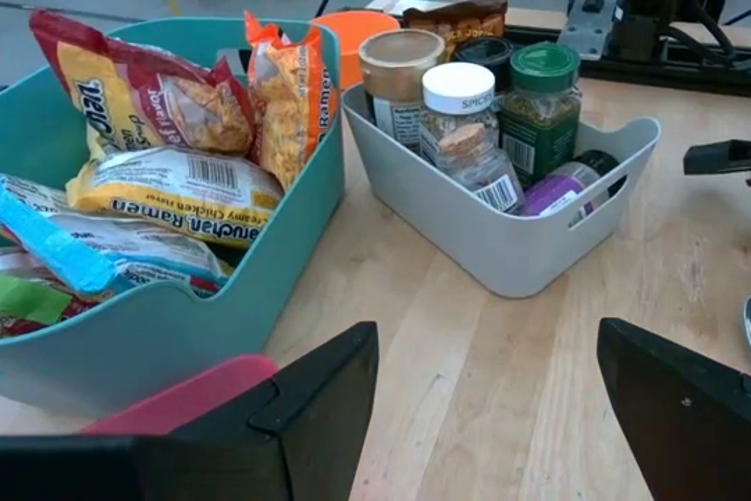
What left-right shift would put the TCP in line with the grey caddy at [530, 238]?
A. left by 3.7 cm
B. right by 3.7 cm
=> B
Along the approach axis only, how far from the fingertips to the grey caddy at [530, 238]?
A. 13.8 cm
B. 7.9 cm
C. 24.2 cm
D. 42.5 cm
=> A
